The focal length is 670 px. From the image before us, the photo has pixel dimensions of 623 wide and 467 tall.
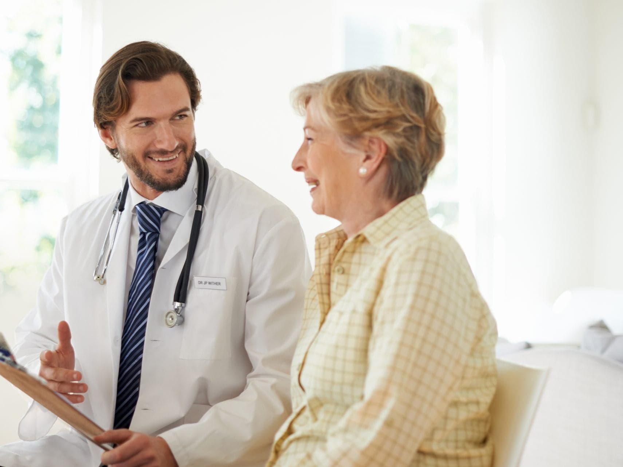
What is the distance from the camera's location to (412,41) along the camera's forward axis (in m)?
3.89

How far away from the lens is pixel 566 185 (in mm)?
3833

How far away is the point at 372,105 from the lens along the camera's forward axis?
4.36ft

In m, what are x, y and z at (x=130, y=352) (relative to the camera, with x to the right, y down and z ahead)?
(-0.49, 0.32, 1.81)

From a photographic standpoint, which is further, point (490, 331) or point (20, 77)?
point (20, 77)

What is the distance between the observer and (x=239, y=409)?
65.5 inches

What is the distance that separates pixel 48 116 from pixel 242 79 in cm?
95

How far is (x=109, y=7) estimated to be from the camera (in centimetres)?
307

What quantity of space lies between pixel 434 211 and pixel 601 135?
1021 mm

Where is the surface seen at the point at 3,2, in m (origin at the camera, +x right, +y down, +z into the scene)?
(-1.46, -1.10, 3.15)

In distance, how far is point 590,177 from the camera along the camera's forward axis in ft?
12.7

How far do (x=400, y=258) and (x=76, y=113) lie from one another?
2.46m

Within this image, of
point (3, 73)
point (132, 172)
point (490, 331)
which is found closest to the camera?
point (490, 331)

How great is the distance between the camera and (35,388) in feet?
4.75

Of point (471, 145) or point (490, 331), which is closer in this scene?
point (490, 331)

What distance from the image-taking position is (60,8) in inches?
127

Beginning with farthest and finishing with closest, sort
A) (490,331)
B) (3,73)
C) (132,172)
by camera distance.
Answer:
(3,73) > (132,172) > (490,331)

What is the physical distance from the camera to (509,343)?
2.62 m

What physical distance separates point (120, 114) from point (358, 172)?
0.92m

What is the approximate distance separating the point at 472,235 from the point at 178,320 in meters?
2.54

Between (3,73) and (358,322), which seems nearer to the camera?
(358,322)

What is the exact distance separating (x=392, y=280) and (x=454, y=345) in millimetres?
152

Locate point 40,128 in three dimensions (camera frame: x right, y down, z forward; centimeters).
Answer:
(-130, -51, 319)
